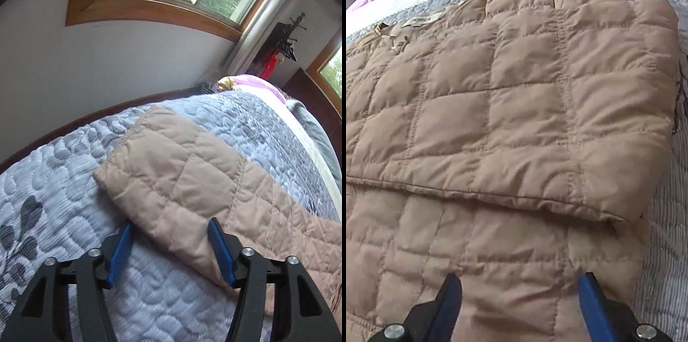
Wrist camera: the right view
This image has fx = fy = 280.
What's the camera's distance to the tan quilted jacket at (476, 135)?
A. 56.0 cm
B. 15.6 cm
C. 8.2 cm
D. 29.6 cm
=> B.
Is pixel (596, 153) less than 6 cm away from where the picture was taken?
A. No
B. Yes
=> A.
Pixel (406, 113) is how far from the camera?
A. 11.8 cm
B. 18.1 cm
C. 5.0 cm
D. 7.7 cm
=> B.
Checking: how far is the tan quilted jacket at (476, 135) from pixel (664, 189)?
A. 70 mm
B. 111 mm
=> B.
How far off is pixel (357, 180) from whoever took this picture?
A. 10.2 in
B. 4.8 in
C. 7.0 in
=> C.
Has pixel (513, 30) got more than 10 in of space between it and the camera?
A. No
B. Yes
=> A.
